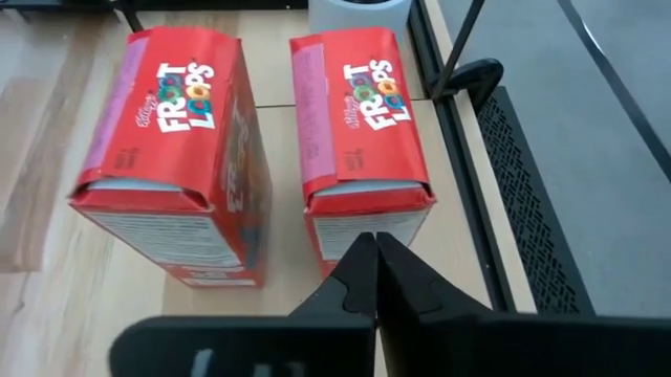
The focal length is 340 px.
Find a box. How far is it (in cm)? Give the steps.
Pixel: (367, 187)
Edge pixels: (301, 159), (417, 130)
Apparent size = sqrt((417 - 301)^2 + (159 - 130)^2) = 120 px
Physical size: about 3.9 cm
Depth = focal length * physical size / apparent size = 340 * 3.9 / 120 = 11.1 cm
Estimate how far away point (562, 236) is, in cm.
58.2
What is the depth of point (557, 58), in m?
1.72
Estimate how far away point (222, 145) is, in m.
0.11
